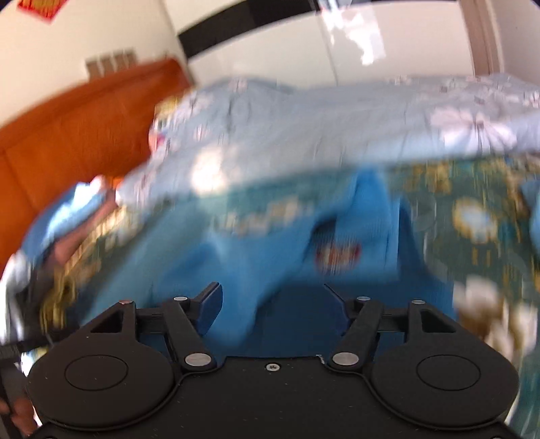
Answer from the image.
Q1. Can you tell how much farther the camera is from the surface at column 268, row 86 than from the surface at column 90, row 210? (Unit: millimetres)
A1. 627

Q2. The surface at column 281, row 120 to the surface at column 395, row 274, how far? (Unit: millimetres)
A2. 706

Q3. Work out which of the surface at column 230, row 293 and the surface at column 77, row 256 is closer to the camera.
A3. surface at column 230, row 293

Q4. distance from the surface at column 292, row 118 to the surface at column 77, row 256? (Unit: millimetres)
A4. 864

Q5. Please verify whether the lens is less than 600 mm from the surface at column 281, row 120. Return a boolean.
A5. false

